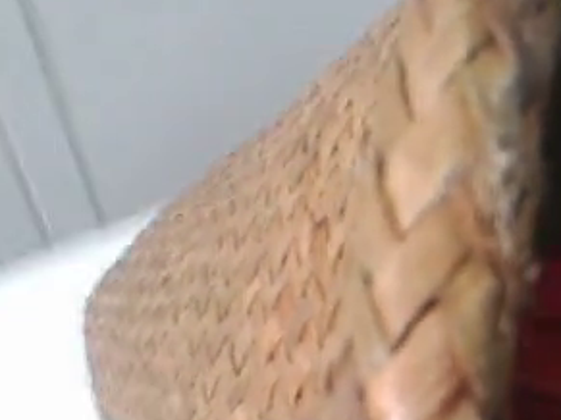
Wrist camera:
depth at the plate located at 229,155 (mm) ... plate not visible
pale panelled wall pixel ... 53,2
